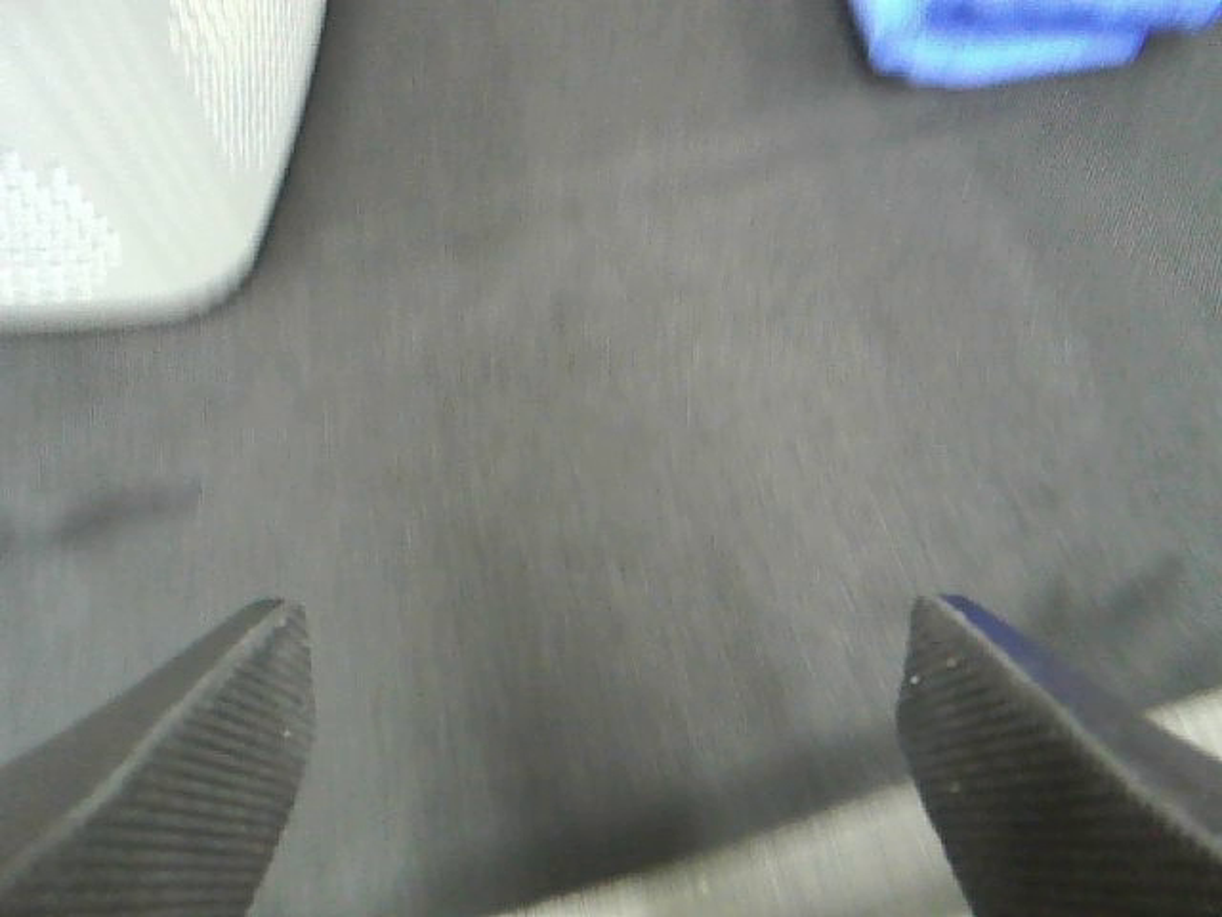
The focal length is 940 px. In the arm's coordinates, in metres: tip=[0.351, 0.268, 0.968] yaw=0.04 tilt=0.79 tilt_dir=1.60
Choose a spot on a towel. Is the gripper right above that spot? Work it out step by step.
Towel: pixel (930, 42)
Spot straight below the gripper: (579, 783)
Offset right in the image ≈ 0.165 m
Offset up in the image ≈ 0.340 m
Image right, in the arm's axes = (cos(yaw), sin(yaw)) = (cos(0.04), sin(0.04)) = (0.999, 0.040)
Image up, in the arm's axes = (-sin(yaw), cos(yaw)) = (-0.040, 0.999)
Move = offset right * image right + offset up * image up = 0.165 * (0.999, 0.040) + 0.340 * (-0.040, 0.999) = (0.151, 0.346) m
Target = tip + move = (0.351, 0.268) + (0.151, 0.346) = (0.502, 0.614) m
Length of the move = sqrt(0.151^2 + 0.346^2) = 0.378 m
Lined up (within 0.02 m)? 0.378 >= 0.02, so no
